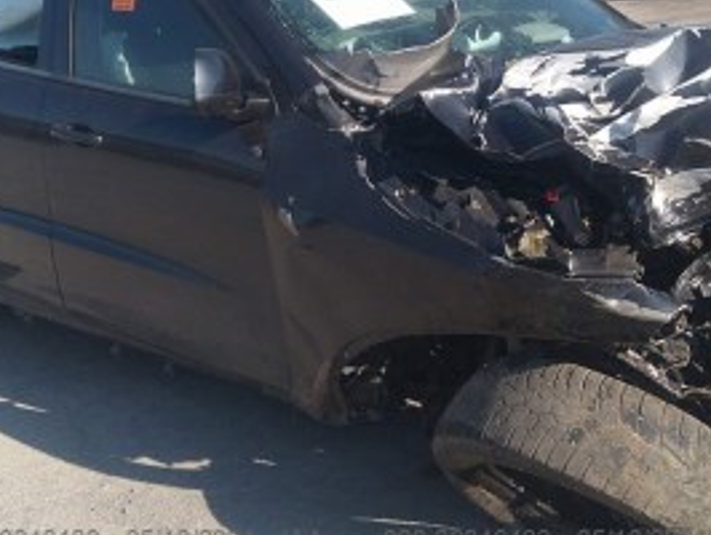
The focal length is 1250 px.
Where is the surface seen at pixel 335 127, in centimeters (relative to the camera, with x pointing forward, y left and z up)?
(345, 6, 39)

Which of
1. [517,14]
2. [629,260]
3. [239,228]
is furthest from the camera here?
[517,14]

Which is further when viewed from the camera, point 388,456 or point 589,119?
point 388,456

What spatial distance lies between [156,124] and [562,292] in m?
1.56

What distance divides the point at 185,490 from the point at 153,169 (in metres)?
1.03

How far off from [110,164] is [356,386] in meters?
1.14

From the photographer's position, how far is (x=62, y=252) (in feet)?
14.4

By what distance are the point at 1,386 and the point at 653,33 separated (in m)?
2.82

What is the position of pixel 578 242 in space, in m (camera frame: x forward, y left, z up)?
(3.14, -0.56, 0.06)

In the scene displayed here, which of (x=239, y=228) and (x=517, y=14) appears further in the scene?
(x=517, y=14)

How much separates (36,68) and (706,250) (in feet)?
8.03

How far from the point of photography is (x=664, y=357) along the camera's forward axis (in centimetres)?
330

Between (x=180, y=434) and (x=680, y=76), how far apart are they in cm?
212

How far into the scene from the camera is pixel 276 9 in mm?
3827

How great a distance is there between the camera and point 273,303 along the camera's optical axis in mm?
3682

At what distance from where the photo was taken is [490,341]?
3.51m

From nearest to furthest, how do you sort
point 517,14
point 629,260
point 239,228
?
point 629,260 < point 239,228 < point 517,14

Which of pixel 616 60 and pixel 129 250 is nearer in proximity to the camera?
pixel 616 60

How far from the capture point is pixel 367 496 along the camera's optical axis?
3933 millimetres

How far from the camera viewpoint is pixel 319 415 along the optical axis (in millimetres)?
3721

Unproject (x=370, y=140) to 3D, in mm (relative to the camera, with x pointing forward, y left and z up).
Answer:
(3412, -40, 349)

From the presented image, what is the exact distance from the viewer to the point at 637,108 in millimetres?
3324

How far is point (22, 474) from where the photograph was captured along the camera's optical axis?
13.8 ft
